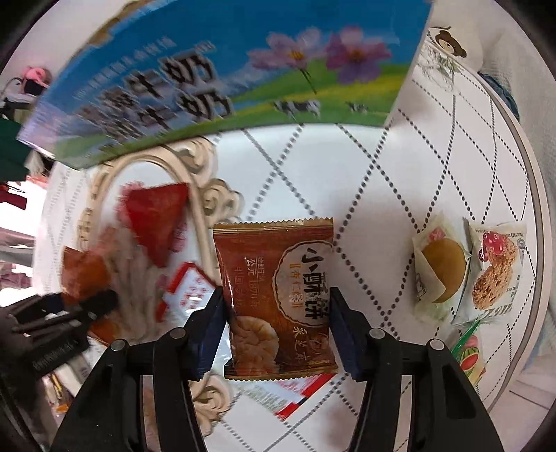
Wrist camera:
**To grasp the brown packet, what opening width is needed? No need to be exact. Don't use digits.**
Five centimetres

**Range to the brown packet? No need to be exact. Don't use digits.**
Ten centimetres

